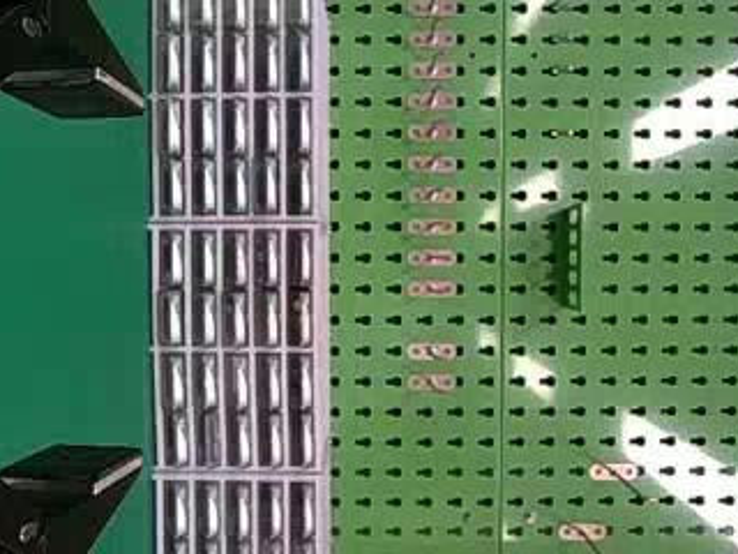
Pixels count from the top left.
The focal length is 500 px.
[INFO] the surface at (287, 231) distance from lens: 650 mm
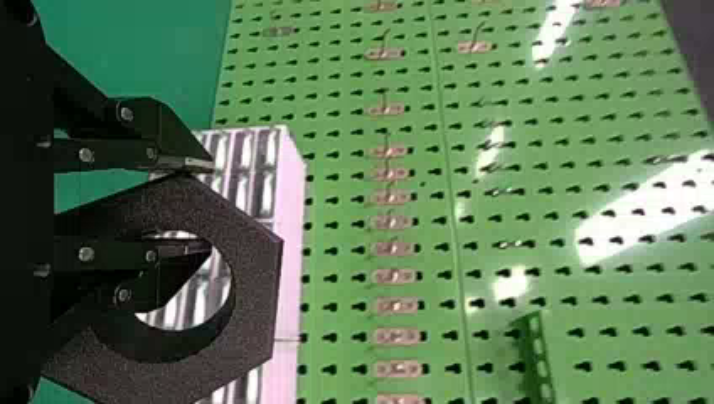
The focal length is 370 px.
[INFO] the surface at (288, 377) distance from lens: 550 mm
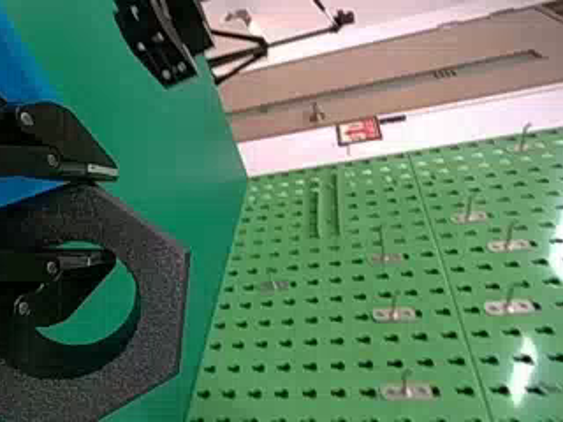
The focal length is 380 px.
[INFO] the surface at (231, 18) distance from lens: 2582 mm
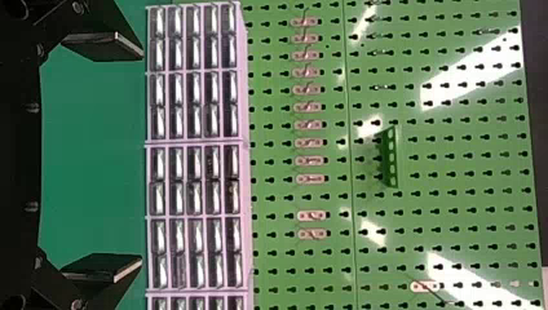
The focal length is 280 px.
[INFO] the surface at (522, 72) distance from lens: 766 mm
